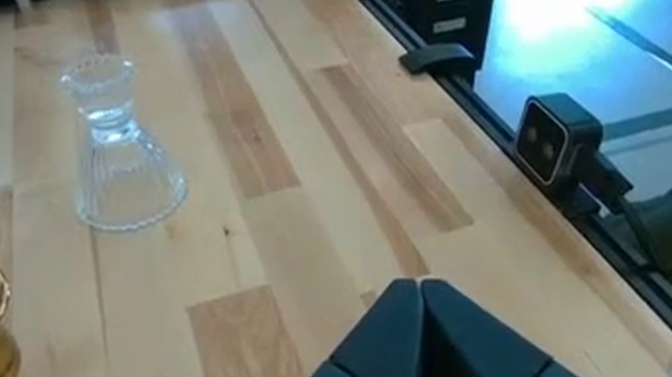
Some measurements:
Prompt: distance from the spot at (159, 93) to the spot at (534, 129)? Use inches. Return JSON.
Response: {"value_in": 11.6}

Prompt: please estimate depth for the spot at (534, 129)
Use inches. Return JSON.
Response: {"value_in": 16.0}

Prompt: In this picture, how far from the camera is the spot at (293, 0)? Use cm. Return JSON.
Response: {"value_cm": 65.6}

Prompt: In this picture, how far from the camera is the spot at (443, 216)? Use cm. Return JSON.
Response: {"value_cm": 40.2}

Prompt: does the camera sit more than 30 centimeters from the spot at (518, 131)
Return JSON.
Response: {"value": true}

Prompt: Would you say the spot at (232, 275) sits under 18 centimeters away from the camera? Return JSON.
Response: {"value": false}

